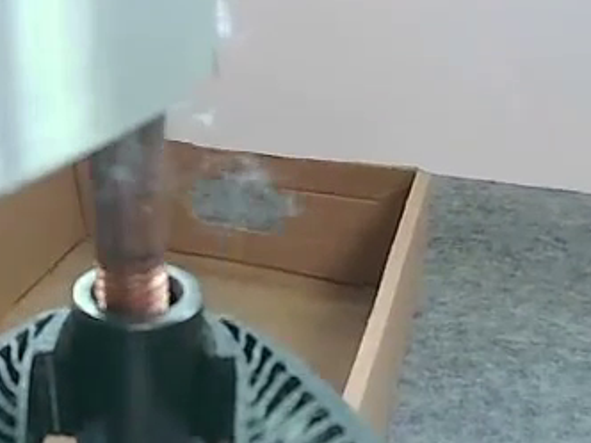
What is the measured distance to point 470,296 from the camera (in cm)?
38.1

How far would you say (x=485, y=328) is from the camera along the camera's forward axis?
0.364 metres

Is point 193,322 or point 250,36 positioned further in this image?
point 250,36

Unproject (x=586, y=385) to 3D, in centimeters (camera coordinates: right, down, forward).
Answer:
(11.2, 6.3, 33.6)

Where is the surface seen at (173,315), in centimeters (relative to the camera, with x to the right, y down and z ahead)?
(-1.6, 1.3, 10.7)

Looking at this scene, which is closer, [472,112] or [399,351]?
[399,351]

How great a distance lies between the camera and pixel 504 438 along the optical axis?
0.314 meters

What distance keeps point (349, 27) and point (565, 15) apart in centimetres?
10.4

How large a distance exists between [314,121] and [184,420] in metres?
0.366

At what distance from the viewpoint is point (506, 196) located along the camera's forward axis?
0.455 metres

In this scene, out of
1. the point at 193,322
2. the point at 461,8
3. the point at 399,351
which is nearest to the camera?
the point at 193,322

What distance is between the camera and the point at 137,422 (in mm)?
109

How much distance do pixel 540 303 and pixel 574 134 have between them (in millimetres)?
105

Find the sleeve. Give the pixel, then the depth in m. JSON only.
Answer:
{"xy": [129, 438], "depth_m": 0.109}

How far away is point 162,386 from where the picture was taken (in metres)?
0.108

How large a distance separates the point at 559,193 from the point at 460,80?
0.273 feet

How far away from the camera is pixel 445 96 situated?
43.9cm

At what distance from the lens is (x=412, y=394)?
1.093 feet
